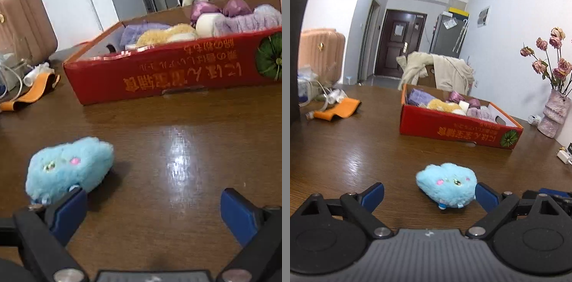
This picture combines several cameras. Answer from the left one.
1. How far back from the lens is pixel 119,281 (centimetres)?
It's about 6 cm away.
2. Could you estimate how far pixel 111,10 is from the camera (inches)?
It's 107 in away.
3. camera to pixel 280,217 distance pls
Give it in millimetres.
The depth is 83 mm.
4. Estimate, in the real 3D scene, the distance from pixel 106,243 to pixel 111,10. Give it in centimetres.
They're about 290 cm apart.
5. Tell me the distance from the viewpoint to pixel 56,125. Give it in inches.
I'd say 16 in.
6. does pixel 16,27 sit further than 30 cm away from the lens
yes
